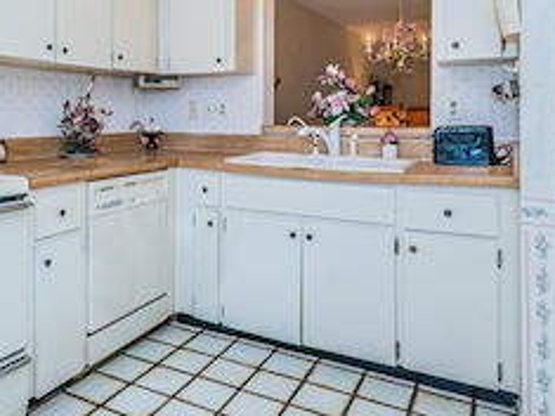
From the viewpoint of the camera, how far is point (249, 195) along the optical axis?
2720mm

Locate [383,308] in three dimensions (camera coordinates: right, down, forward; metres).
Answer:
(0.41, 0.41, 2.59)

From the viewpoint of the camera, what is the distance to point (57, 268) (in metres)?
2.11

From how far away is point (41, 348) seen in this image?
2.06 meters

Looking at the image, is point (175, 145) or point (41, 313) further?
point (175, 145)

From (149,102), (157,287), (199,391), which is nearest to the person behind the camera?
(199,391)

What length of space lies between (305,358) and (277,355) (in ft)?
0.43

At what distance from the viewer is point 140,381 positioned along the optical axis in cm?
237

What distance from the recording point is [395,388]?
255 cm

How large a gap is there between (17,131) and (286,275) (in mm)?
1545

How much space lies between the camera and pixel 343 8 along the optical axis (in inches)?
240

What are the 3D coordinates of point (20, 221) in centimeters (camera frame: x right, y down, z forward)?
(-97, 5, 187)

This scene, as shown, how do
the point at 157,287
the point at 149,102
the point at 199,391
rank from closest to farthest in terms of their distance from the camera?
the point at 199,391
the point at 157,287
the point at 149,102

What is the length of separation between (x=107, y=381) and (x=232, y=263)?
0.83 meters

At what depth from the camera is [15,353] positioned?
6.27 ft

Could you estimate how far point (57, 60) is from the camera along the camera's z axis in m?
2.40

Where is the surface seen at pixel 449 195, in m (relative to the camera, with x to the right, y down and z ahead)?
(0.65, -0.08, 2.41)

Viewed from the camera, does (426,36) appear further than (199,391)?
Yes

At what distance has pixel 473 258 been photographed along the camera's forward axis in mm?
2429

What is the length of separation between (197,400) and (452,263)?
1176 mm

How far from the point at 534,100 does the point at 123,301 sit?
1.88m

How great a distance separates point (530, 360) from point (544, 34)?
1172 mm

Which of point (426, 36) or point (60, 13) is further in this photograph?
point (426, 36)
